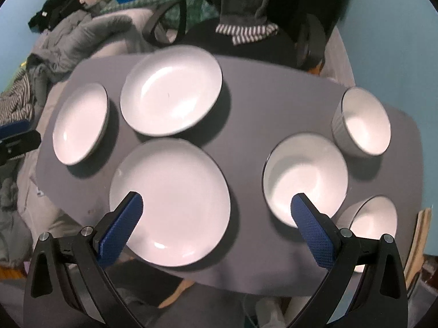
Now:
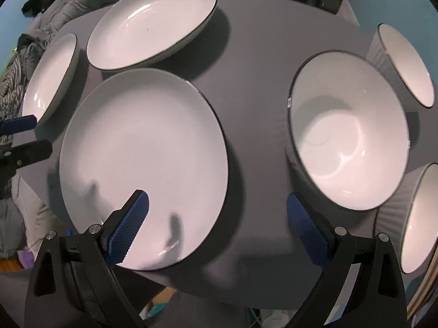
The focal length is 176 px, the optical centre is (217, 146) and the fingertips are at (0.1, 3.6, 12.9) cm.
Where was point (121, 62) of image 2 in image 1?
[151, 126]
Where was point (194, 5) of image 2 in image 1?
[204, 77]
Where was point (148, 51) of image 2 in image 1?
[171, 117]
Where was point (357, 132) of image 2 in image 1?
[316, 177]
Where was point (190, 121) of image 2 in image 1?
[206, 177]
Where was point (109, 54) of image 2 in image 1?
[140, 115]
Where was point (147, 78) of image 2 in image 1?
[176, 144]
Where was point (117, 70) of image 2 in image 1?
[151, 134]
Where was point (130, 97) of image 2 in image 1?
[161, 157]
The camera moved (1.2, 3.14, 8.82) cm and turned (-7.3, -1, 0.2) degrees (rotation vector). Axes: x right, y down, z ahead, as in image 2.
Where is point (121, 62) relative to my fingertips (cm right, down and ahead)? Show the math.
Match in image 1: (151, 126)
Lens distortion: too large to triangulate
Depth by eye ≈ 16.8 cm
Right of the camera ≈ -11.2 cm
Down from the camera ≈ -9.9 cm
From the fingertips = (right, down, depth) - fingertips = (-11.2, -9.9, 16.8) - (0.1, 3.6, 12.9) = (-11.3, -13.5, 3.9) cm
Between the fingers? no
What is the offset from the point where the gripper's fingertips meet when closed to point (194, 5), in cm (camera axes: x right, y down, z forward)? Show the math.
Match in image 1: (204, 77)
Lens distortion: too large to triangulate
Depth by eye ≈ 17.3 cm
Right of the camera ≈ -2.9 cm
Down from the camera ≈ -18.4 cm
From the fingertips = (right, down, depth) - fingertips = (-2.9, -18.4, 17.3) - (0.1, 3.6, 12.9) = (-3.0, -22.0, 4.4) cm
Between the fingers? no
